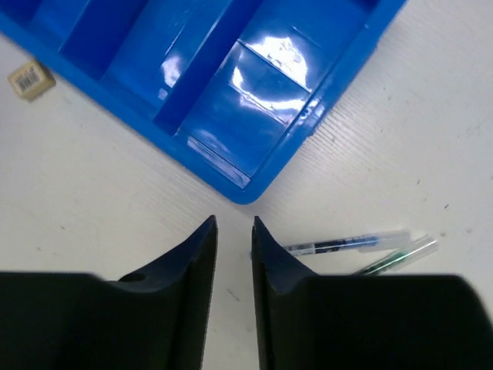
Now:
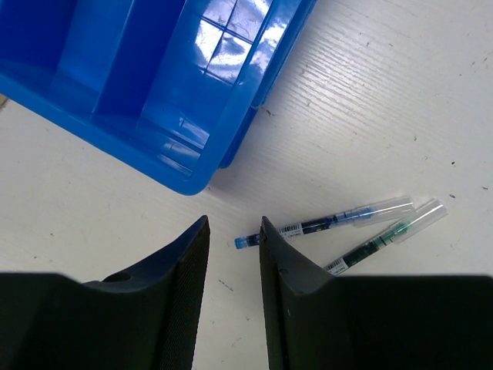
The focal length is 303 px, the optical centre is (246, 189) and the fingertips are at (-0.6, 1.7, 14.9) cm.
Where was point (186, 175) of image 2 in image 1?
[239, 186]
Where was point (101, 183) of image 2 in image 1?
[126, 183]
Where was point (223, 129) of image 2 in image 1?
[282, 151]
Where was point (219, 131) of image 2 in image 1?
[277, 153]
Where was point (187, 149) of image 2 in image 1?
[223, 163]
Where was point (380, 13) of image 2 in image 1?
[401, 75]
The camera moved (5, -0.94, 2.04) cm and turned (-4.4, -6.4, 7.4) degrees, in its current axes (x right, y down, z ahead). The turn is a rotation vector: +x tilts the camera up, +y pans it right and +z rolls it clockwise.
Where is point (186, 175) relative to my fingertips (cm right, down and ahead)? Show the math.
Same point in image 1: (239, 186)
Lens distortion: small
Corrected for the turn = (239, 186) rotated by (4.4, 6.4, -7.4) degrees = (271, 161)
Shift in x = 271 - 186 = 85 px
Pixels from centre = 271 - 246 = 25 px
Depth = (focal length * move right - pixels from centre * move ahead) / shift = (303 * 5 - 25 * 2.04) / 85 = (1515 - 51) / 85 = 1464 / 85 = 17.2 cm
Right of the camera = (x - centre x) * depth / focal length = (186 - 246) * 17.2 / 303 = -3.4 cm
Down from the camera = (y - centre y) * depth / focal length = (175 - 189) * 17.2 / 303 = -0.8 cm
Offset = (right, down, depth) - fingertips = (-3.4, -0.8, 17.2) - (-0.6, 1.7, 14.9) = (-2.8, -2.5, 2.3) cm
Between the fingers? no
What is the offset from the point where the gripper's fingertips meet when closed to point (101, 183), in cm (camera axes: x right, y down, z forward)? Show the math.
Same point in image 1: (126, 183)
Lens distortion: small
Corrected for the turn = (126, 183) rotated by (4.4, 6.4, -7.4) degrees = (162, 173)
Shift in x = 162 - 101 = 61 px
Pixels from centre = 162 - 246 = -84 px
Depth = (focal length * move right - pixels from centre * move ahead) / shift = (303 * 5 - (-84) * 2.04) / 61 = (1515 - (-171.36)) / 61 = 1686.36 / 61 = 27.6 cm
Right of the camera ~ -13.4 cm
Down from the camera ~ -0.6 cm
Offset = (right, down, depth) - fingertips = (-13.4, -0.6, 27.6) - (-0.6, 1.7, 14.9) = (-12.8, -2.3, 12.7) cm
Between the fingers? no
